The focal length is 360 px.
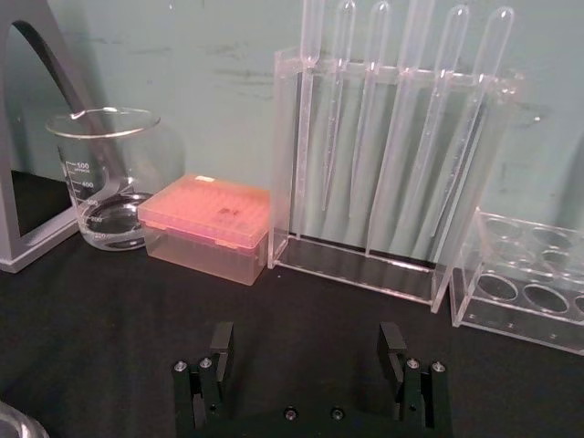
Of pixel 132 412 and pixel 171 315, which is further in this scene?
pixel 171 315

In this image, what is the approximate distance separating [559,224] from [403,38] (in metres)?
0.20

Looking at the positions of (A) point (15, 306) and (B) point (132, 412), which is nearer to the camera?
(B) point (132, 412)

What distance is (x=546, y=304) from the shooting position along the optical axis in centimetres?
27.2

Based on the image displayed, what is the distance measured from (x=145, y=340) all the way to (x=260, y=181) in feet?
0.62

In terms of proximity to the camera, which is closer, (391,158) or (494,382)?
(494,382)

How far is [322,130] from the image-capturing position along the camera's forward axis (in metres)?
0.32

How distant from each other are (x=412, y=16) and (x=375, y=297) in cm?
22.3

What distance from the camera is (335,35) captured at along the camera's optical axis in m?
0.28

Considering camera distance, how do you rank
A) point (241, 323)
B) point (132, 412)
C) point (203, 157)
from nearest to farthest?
point (132, 412) → point (241, 323) → point (203, 157)

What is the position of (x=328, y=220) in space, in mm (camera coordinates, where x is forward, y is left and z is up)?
(370, -40, -1)

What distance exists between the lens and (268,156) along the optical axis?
1.186 feet

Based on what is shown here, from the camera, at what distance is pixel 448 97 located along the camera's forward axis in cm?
27.4

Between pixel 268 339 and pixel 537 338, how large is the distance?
0.675 feet

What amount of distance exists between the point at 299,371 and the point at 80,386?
0.14 m

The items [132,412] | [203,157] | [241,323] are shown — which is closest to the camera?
[132,412]

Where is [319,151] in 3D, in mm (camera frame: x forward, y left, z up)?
(335, -28, 63)

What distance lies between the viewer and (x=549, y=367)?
0.26 m

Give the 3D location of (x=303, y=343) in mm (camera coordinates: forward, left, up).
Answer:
(268, -10, -93)

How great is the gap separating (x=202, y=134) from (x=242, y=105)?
0.06 m

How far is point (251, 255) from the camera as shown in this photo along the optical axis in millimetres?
300

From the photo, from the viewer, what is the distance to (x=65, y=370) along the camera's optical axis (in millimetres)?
238

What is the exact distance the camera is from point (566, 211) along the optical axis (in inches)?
11.73
